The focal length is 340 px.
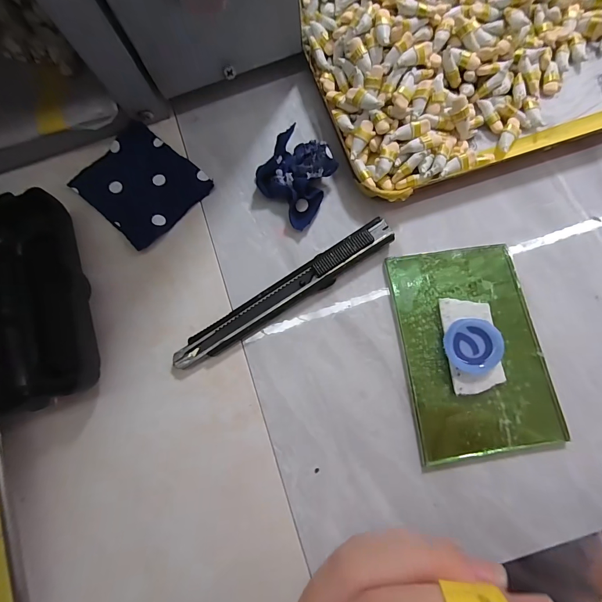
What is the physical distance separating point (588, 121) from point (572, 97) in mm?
16

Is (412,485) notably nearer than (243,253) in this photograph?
Yes

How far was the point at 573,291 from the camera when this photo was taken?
0.18m

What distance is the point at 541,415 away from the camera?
0.16 m

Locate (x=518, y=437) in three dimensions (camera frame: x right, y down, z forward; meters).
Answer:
(0.105, 0.066, 0.162)

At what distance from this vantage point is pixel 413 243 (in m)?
0.19

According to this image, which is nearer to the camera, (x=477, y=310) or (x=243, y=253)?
(x=477, y=310)

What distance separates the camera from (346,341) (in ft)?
0.60

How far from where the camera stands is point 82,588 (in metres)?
0.17

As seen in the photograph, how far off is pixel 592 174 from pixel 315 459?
0.22 metres

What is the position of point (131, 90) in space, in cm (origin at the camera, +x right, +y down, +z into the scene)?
(-9.5, -11.7, 18.7)

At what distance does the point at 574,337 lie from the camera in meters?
0.17

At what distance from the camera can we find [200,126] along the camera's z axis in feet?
0.69

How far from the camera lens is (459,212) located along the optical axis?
0.617 feet

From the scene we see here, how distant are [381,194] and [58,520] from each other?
24.0 centimetres

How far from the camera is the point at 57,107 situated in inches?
7.62

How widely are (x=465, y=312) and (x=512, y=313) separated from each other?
2.5 centimetres

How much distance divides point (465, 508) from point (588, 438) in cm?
6.9

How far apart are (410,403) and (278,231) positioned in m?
0.12

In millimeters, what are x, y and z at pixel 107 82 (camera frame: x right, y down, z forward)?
(-103, -116, 179)

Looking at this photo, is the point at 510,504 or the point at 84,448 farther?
the point at 84,448
